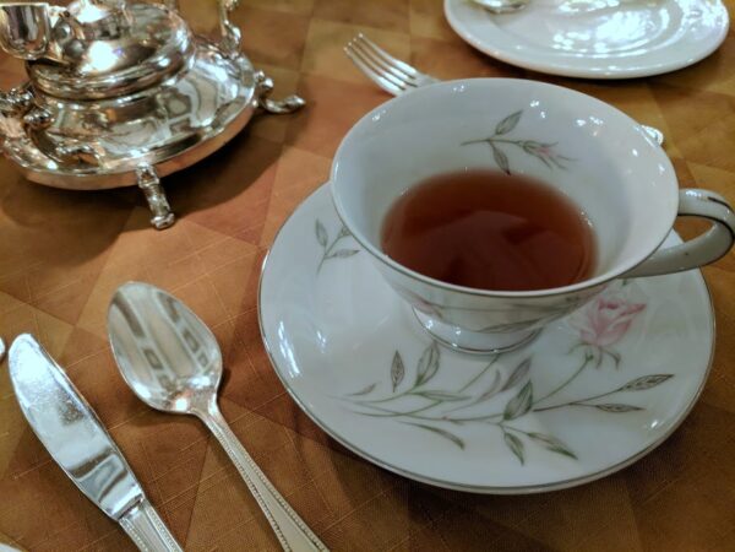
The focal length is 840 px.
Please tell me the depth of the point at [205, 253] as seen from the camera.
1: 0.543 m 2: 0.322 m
2: 0.322 m
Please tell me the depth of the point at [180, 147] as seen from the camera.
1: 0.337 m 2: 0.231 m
1: 0.337 m
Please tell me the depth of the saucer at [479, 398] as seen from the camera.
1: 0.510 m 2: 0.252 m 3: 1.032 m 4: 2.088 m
2: 0.252 m
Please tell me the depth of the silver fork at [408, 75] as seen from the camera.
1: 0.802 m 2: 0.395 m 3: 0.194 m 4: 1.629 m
2: 0.395 m
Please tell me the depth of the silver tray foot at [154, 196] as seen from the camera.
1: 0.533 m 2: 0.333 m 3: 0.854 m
2: 0.333 m
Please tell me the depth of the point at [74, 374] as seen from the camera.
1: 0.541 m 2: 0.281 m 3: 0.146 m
2: 0.281 m
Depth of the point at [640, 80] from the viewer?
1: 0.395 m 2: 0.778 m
1: 0.395 m
